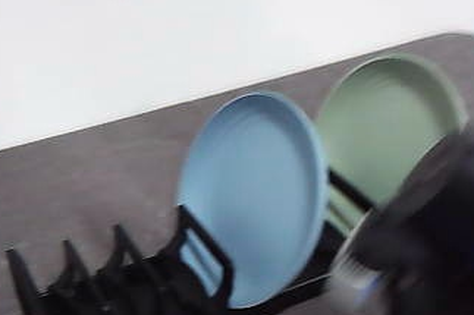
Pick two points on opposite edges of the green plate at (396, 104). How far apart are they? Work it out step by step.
True span ≈ 14.4 cm
Edges: (335, 169), (438, 68)
Span in pixels = √((438 - 335)² + (169 - 68)²) = 144 px
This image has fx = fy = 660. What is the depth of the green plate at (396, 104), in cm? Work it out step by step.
Depth = focal length × true span / span in pixels = 660 × 14.4 / 144 = 66.0 cm
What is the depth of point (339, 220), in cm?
71.7
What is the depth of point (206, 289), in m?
0.636
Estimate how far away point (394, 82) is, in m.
0.657
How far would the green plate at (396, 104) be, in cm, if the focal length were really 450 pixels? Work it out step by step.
Depth = focal length × true span / span in pixels = 450 × 14.4 / 144 = 45.0 cm
